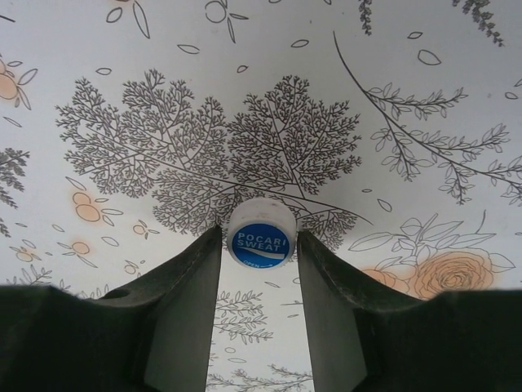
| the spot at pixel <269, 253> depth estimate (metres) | 0.134 |
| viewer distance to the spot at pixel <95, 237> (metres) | 0.158 |
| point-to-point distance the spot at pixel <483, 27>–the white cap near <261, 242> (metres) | 0.107 |
